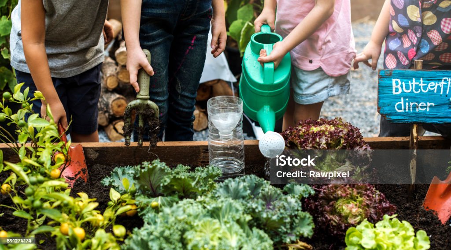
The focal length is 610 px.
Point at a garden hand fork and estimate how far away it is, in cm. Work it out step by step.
Location: (141, 108)
Edges: (138, 145), (149, 52)
Size in pixels = sqrt((149 - 138)^2 + (145 - 52)^2) = 94 px
Actual size ≈ 26.6 cm
Distance from the camera = focal length * actual size / size in pixels = 610 * 26.6 / 94 = 172.6 cm
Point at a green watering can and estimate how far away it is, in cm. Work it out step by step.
Location: (265, 89)
Edges: (262, 26), (270, 157)
Size in pixels = sqrt((270 - 262)^2 + (157 - 26)^2) = 131 px
Actual size ≈ 39.2 cm
Distance from the camera = focal length * actual size / size in pixels = 610 * 39.2 / 131 = 182.5 cm
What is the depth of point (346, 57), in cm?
194.8
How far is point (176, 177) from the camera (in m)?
1.583
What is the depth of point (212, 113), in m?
1.825
